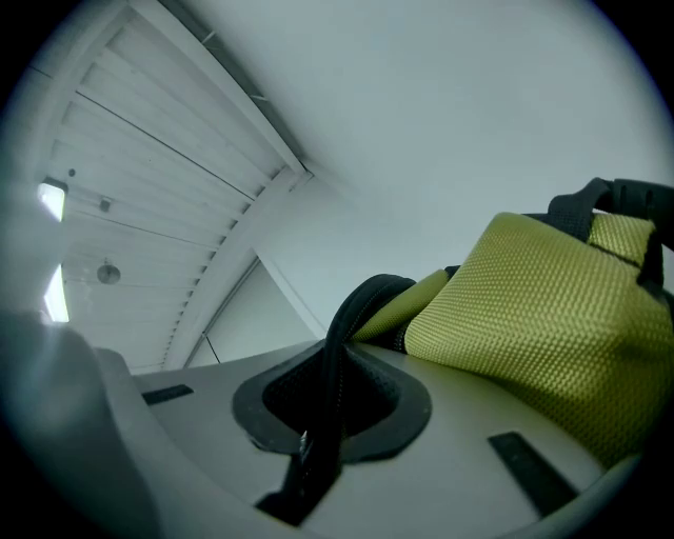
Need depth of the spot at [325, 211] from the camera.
Approximately 1.36 m.

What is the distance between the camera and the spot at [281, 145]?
Somewhere near 1.05 m.

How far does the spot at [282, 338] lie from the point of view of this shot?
Somewhere near 1.43 m.

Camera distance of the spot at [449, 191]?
I'd estimate 0.43 m.

